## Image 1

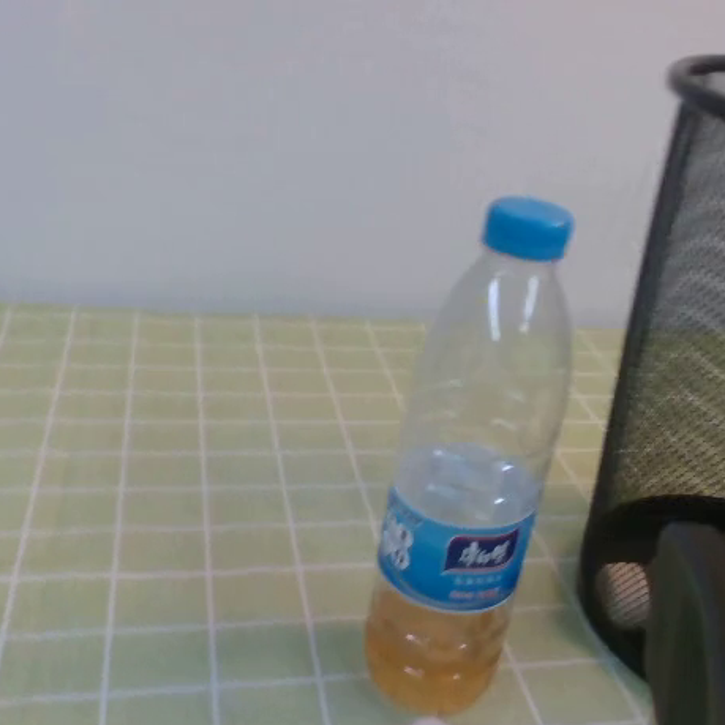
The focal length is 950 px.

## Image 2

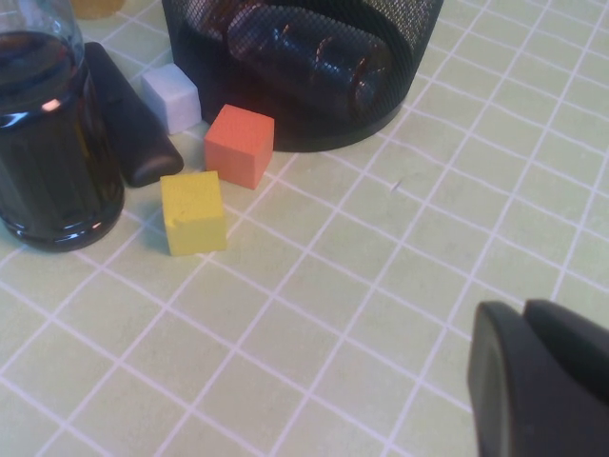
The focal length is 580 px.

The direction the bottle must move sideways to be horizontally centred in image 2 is right.
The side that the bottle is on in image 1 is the right.
